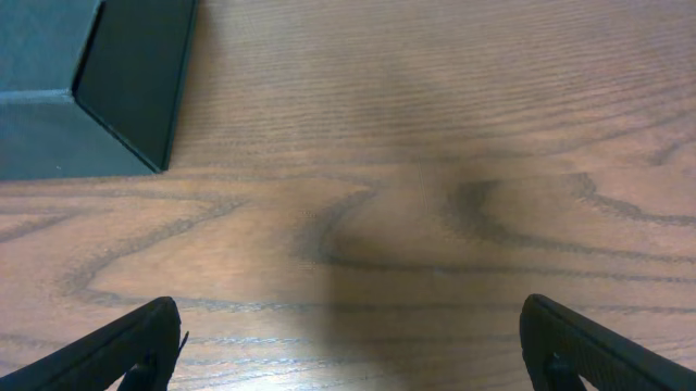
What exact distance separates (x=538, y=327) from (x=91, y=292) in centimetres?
23.3

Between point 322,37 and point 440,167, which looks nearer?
point 440,167

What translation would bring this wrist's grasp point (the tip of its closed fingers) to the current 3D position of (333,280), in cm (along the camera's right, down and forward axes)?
(-0.6, 1.5, 10.9)

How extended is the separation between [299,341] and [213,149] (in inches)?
5.42

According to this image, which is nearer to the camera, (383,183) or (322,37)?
(383,183)

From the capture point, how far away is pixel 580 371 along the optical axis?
69mm

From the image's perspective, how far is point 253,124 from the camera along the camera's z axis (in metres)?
0.25

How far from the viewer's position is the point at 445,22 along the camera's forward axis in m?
0.28

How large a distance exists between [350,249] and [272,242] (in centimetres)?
4.8

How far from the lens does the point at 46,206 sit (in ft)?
0.75

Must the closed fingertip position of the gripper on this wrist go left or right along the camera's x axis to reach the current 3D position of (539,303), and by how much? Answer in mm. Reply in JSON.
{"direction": "right", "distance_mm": 49}

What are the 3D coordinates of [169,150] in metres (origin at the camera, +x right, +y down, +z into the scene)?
(-0.120, -0.030, 0.240)

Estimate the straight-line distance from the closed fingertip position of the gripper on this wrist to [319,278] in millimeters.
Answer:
112

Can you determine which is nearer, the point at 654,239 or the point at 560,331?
the point at 560,331

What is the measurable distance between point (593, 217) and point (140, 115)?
11.02 inches

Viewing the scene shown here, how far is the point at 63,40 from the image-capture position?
0.17m

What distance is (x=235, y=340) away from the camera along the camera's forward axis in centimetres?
19.4

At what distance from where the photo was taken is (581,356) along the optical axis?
0.226 feet

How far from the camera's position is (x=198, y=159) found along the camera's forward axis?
238 millimetres

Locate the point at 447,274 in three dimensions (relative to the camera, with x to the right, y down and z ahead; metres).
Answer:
(0.059, 0.046, 0.203)

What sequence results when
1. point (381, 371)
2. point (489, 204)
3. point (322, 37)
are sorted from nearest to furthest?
point (381, 371) → point (489, 204) → point (322, 37)

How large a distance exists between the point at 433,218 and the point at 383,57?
5.15 inches

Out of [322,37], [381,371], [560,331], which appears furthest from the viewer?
[322,37]

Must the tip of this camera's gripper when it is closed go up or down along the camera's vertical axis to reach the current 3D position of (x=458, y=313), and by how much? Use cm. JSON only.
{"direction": "down", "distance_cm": 3.1}

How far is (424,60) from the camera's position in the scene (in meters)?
0.26

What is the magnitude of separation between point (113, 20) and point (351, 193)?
0.16 meters

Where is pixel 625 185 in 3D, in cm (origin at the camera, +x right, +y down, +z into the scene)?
(17.5, -0.6, 21.8)
